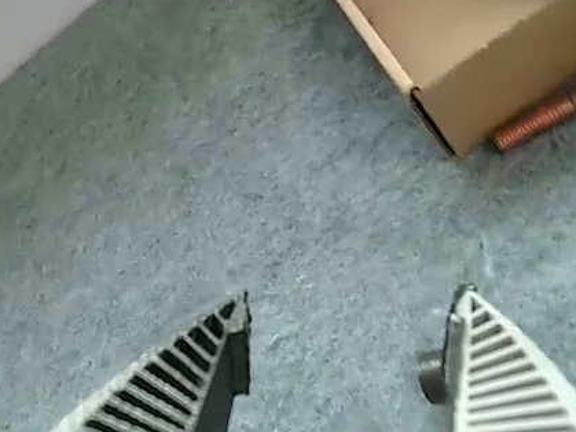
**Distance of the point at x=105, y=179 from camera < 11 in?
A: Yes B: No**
B: No

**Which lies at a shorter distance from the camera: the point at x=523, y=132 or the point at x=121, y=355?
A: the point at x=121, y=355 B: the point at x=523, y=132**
B: the point at x=523, y=132

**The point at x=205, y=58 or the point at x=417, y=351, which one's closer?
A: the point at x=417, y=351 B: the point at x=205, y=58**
A: the point at x=417, y=351

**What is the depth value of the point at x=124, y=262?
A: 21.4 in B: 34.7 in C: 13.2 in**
C: 13.2 in

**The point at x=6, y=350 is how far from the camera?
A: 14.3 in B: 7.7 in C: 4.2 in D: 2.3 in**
A: 14.3 in

